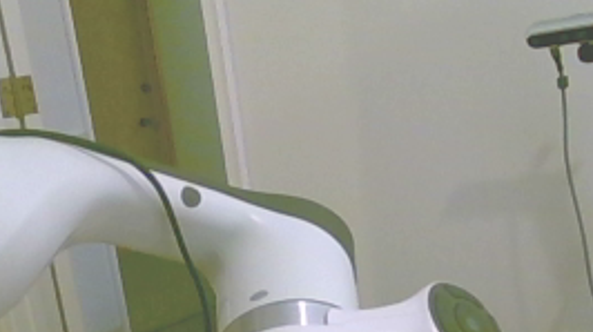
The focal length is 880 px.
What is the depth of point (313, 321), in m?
0.526
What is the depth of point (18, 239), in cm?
42.6
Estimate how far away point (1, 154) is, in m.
0.443
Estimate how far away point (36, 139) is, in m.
0.492
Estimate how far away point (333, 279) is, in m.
0.559
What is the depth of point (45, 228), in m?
0.444
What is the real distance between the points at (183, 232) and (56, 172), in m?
0.113
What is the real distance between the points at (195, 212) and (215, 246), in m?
0.035
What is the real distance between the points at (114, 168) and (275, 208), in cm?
11.7
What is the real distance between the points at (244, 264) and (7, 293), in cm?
17.5
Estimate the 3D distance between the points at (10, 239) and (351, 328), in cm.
20.5
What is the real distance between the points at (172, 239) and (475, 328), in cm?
20.0
